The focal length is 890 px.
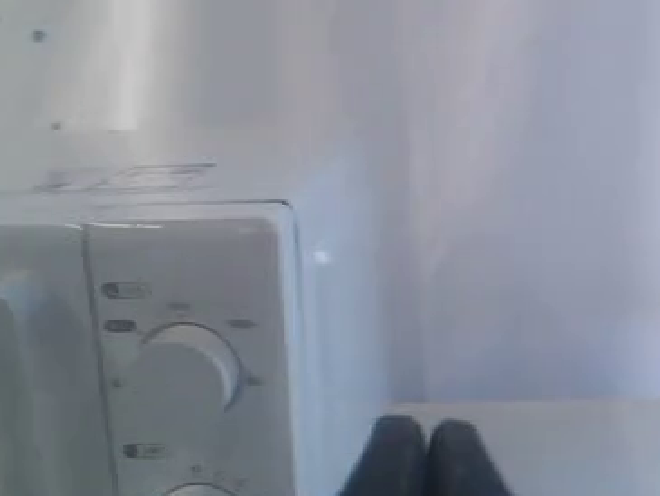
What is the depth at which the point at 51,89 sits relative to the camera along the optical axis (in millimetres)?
837

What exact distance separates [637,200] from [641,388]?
185 mm

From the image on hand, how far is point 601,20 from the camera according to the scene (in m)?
0.728

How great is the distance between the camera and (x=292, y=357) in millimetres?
389

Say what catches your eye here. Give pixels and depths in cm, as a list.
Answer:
- knob panel (183, 451): 40.2 cm
- white curtain (608, 124): 75.2 cm

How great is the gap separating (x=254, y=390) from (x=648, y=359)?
1.763ft

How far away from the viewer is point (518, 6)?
736 millimetres

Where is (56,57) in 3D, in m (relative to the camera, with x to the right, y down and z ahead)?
(-0.240, -0.169, 0.827)

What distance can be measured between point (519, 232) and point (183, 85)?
32.6 cm

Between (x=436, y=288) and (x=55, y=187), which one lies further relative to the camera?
(x=436, y=288)

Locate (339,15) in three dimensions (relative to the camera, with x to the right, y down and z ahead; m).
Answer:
(0.008, -0.198, 0.765)

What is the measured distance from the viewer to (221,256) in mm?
372

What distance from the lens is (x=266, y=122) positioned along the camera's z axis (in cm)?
80.4

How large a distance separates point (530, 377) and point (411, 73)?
1.006ft

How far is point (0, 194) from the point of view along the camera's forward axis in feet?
1.497

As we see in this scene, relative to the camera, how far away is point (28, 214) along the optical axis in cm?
40.4

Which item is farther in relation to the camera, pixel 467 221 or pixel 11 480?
pixel 467 221
